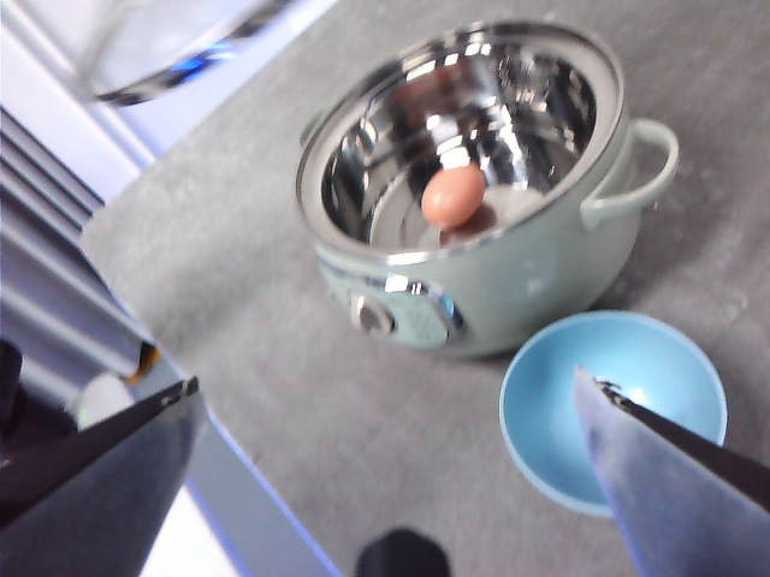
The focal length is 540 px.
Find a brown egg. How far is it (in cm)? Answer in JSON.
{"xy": [454, 196], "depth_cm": 41.9}
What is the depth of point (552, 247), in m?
0.323
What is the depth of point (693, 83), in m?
0.499
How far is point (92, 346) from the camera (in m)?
1.567
